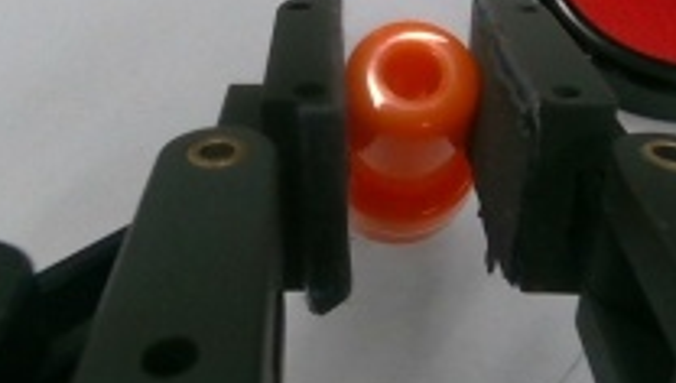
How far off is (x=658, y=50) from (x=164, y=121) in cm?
10.4

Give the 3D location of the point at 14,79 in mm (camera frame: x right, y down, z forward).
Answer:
(-71, -25, 156)

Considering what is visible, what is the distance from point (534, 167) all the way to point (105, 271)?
5.0cm

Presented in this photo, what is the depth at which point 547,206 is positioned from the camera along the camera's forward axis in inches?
3.39

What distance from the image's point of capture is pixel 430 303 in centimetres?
13.3

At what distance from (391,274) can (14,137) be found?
0.276 ft

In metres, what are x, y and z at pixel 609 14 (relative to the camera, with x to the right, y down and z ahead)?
(0.057, -0.037, 0.143)

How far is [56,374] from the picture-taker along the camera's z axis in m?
0.068

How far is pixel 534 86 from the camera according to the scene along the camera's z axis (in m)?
0.083

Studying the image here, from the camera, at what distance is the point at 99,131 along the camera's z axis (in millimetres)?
150

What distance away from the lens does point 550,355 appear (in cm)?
12.9

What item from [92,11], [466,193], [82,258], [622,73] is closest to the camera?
[82,258]

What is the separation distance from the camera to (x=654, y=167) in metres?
0.075

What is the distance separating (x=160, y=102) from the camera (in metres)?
0.152

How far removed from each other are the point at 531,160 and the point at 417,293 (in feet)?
0.184

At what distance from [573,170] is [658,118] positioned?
0.074 metres

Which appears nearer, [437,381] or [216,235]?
[216,235]

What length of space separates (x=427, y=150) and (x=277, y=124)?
0.030 m

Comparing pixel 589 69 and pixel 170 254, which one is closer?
pixel 170 254

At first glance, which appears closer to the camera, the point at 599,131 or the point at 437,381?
the point at 599,131

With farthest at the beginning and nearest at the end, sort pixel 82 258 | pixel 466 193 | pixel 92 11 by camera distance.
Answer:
pixel 92 11 > pixel 466 193 > pixel 82 258

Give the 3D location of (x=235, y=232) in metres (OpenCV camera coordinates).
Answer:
(-0.009, 0.004, 0.067)

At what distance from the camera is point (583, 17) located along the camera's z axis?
142 millimetres
